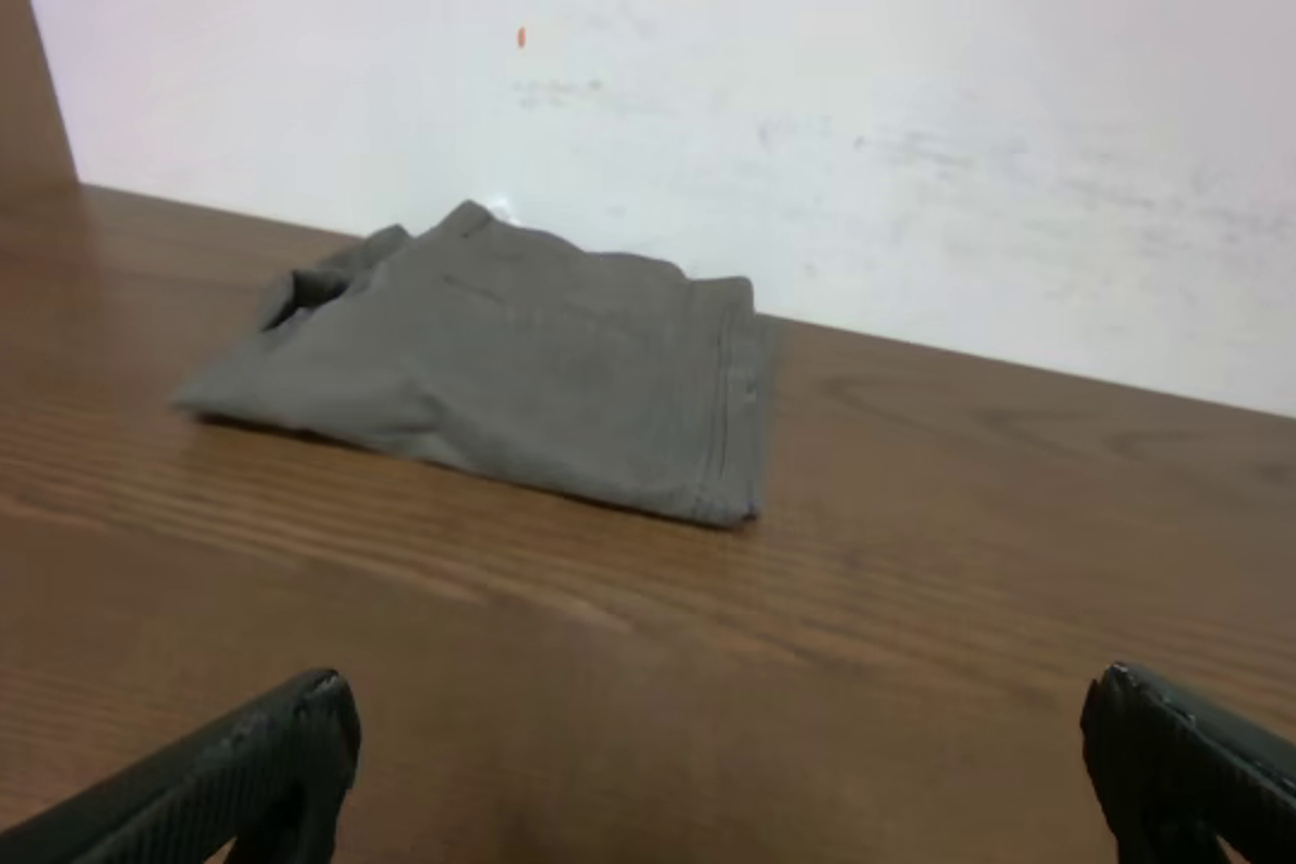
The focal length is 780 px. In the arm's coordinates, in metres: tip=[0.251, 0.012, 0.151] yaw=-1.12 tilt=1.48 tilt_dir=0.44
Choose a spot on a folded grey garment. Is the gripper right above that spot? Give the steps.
Folded grey garment: pixel (514, 361)
Going straight down, the gripper lands: below the image
Error right in the image ≈ -0.094 m
Error up in the image ≈ 0.320 m
Image right, in the arm's axes = (cos(yaw), sin(yaw)) = (cos(-1.12), sin(-1.12)) = (0.436, -0.900)
Image up, in the arm's axes = (-sin(yaw), cos(yaw)) = (0.900, 0.436)
Move = error right · image right + error up · image up = -0.094 · (0.436, -0.900) + 0.320 · (0.900, 0.436) = (0.247, 0.224) m
Goal = tip + move = (0.251, 0.012) + (0.247, 0.224) = (0.498, 0.236) m
Distance to move = √(0.247² + 0.224²) = 0.333 m
Lined up (within 0.02 m)? 0.333 ≥ 0.02, so no
